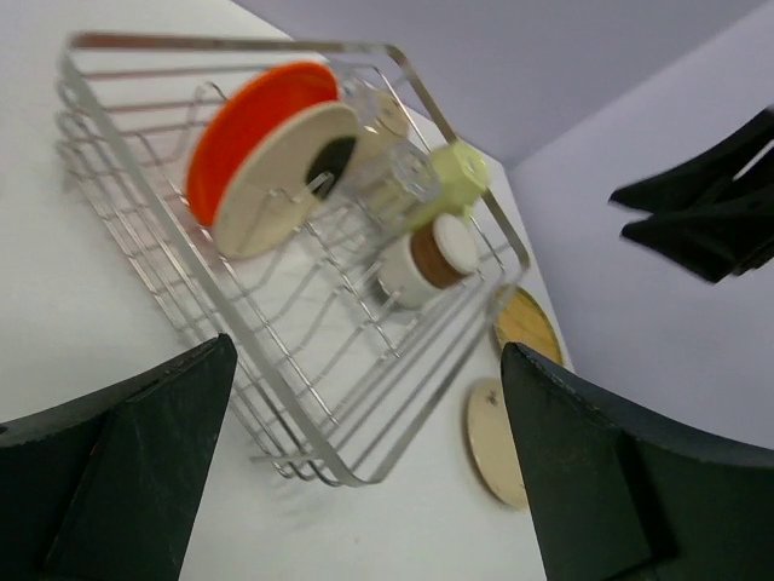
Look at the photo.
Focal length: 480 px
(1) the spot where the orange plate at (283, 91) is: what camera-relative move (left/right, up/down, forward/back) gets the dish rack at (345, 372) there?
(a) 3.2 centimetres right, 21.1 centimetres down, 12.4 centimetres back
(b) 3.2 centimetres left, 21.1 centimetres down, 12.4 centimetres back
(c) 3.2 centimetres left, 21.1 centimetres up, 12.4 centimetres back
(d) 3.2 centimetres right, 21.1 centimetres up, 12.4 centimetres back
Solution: c
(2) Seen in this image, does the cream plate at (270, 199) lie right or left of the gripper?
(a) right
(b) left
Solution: b
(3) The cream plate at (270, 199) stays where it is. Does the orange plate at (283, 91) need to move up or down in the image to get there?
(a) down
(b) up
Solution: a
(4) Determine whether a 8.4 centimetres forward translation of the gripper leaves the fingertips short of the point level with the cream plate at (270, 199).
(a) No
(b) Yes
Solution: b
